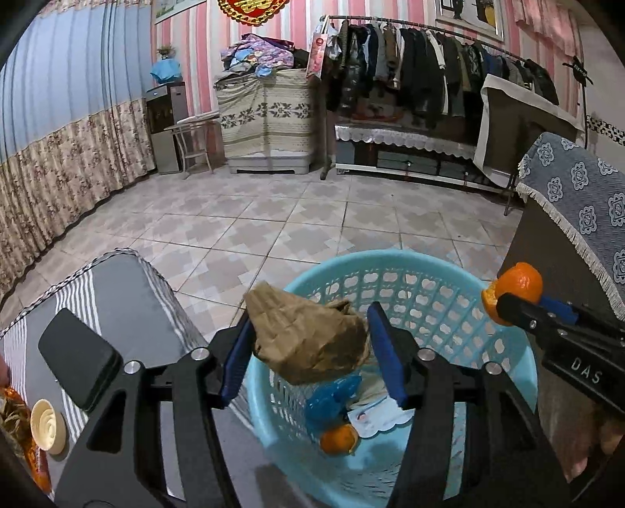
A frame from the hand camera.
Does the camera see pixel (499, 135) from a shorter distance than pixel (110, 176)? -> Yes
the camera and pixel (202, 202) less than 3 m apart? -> Yes
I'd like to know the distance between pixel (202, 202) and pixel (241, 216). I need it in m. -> About 0.4 m
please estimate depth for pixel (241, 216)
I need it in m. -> About 1.4 m
